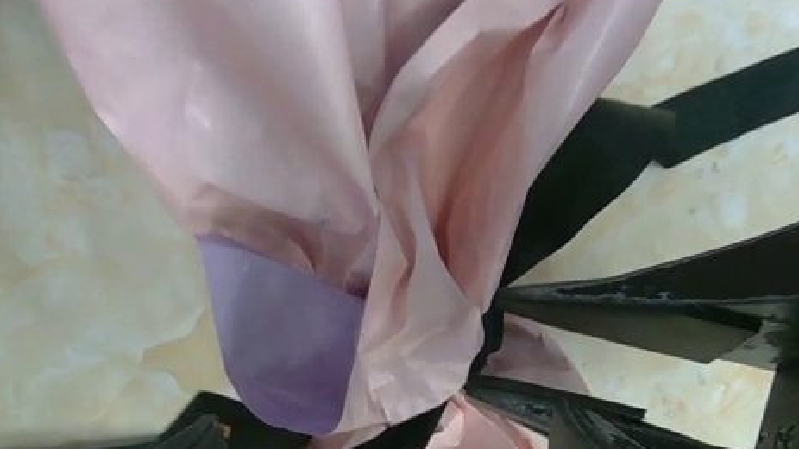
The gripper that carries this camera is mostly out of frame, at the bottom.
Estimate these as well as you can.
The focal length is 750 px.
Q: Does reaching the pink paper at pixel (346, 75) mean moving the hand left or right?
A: left
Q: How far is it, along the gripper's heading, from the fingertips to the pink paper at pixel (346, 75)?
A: 75 mm
